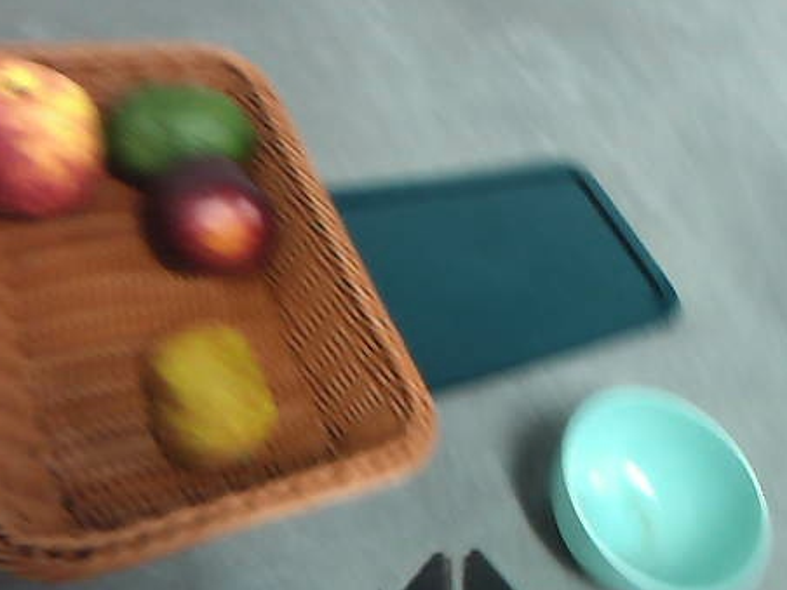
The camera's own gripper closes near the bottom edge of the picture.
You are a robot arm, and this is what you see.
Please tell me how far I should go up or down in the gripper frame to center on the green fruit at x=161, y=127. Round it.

It's 5 centimetres up in the gripper's frame.

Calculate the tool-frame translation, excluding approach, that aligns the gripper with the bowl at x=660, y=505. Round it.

It's 12 centimetres right and 16 centimetres down in the gripper's frame.

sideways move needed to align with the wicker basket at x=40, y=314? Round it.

Best guess: 21 centimetres left.

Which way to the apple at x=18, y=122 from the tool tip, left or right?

It's left for the apple at x=18, y=122.

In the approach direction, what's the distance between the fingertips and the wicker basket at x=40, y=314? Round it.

The wicker basket at x=40, y=314: 28 centimetres.

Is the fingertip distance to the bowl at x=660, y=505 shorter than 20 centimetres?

no

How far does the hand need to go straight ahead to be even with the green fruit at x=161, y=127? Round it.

34 centimetres more.

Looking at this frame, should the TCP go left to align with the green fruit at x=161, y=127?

yes

